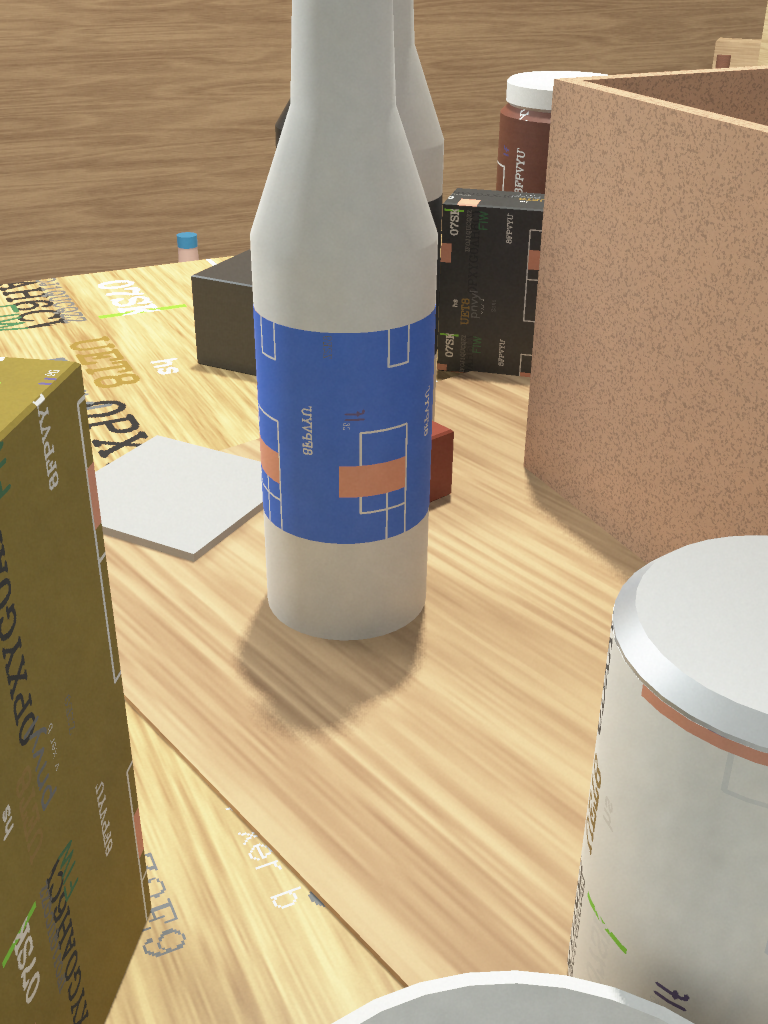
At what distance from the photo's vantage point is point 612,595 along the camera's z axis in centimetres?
42.6

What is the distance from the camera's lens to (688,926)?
0.715 feet

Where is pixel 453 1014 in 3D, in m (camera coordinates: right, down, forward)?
(0.014, 0.101, 0.225)

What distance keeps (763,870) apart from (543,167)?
550 millimetres

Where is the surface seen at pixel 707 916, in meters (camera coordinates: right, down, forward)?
(0.062, 0.077, 0.214)

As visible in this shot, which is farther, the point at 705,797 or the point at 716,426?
the point at 716,426

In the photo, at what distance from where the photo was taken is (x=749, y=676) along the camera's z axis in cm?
20.2

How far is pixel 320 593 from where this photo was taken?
0.391 m

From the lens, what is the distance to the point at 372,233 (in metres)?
0.332

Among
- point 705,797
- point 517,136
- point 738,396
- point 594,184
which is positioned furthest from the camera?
point 517,136

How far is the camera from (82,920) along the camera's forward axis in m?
0.246

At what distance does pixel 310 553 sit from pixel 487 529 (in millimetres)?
110

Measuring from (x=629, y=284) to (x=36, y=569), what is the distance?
28.1 cm

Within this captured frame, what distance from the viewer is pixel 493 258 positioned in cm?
59.1

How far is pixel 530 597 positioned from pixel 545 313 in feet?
0.425

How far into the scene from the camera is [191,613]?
41.3cm

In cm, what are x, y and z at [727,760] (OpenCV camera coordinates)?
(6.0, 4.4, 19.7)

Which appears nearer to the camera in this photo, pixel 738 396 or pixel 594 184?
pixel 738 396

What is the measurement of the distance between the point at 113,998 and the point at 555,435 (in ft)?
0.989

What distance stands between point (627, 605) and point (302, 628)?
0.638 feet

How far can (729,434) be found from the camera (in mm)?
386

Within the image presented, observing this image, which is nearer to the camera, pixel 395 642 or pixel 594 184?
pixel 395 642

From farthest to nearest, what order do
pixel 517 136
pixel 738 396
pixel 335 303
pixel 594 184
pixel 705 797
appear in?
pixel 517 136
pixel 594 184
pixel 738 396
pixel 335 303
pixel 705 797
